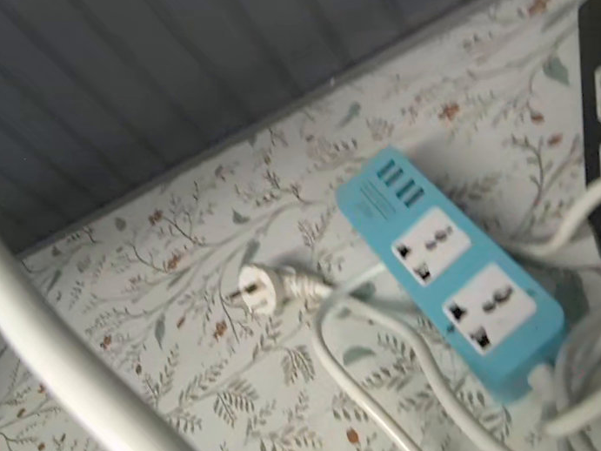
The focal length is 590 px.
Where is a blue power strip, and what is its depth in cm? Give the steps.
Location: (486, 303)
Edge pixels: (417, 304), (491, 239)
Size in pixels = √((491 - 417)² + (304 - 239)²) = 98 px
Real size ≈ 4.8 cm
Distance from the camera = focal length × real size / size in pixels = 590 × 4.8 / 98 = 28.9 cm
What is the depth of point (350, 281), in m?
0.381
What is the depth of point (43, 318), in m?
0.077
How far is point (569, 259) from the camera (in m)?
0.309
